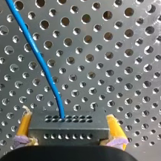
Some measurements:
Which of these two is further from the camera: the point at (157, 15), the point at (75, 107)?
the point at (75, 107)
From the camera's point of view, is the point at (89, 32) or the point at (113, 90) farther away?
the point at (113, 90)
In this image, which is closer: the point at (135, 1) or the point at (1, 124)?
the point at (135, 1)
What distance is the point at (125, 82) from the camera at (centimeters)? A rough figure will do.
25cm
